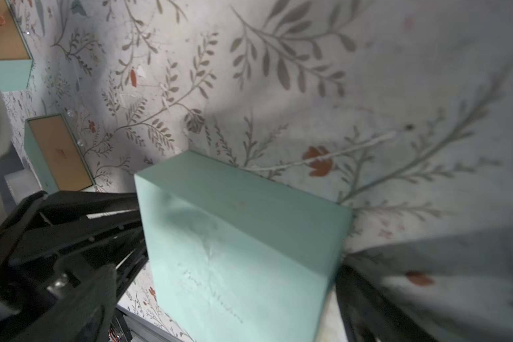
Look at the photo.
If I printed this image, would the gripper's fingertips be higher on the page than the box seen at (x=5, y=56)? no
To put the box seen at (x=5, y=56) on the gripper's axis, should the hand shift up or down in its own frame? up
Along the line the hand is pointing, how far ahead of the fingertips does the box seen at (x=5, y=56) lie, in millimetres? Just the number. 213
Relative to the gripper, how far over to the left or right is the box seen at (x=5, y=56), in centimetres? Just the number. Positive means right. -26.2
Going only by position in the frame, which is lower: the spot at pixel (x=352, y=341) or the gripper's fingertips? the spot at pixel (x=352, y=341)
